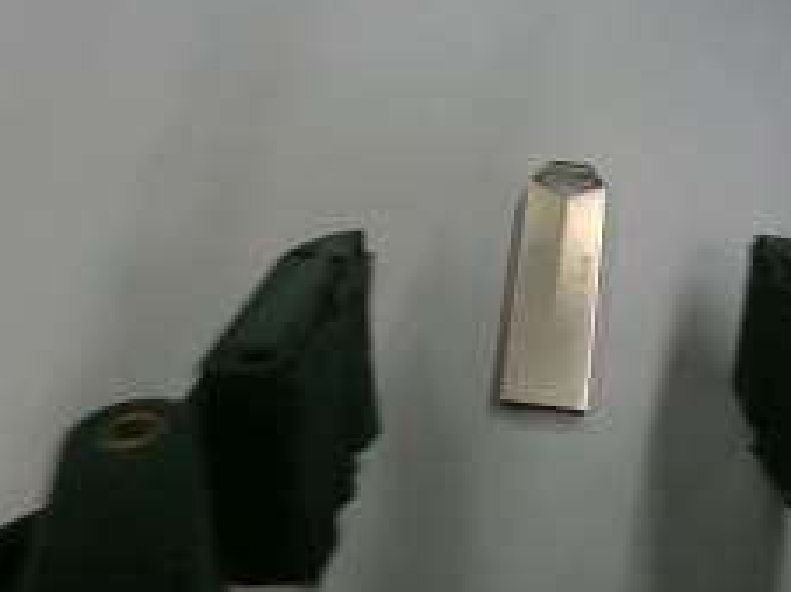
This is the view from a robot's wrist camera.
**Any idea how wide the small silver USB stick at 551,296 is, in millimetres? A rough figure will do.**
14 millimetres.

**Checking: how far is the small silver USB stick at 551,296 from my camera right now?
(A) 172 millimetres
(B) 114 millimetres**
B

